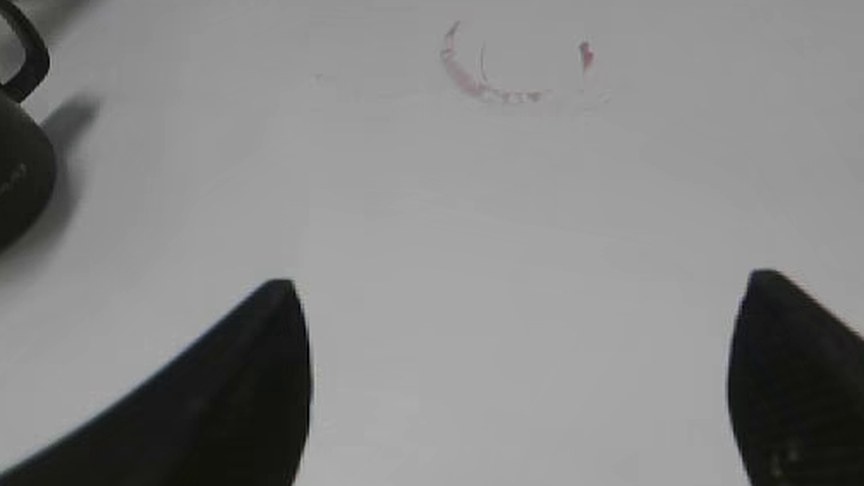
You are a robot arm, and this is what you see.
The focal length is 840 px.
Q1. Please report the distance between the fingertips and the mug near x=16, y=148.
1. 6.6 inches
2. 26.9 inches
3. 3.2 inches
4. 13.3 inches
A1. 4

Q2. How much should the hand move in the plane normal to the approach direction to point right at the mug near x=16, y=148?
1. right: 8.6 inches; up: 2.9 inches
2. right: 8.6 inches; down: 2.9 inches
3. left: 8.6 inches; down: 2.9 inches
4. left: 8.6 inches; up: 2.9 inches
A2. 3

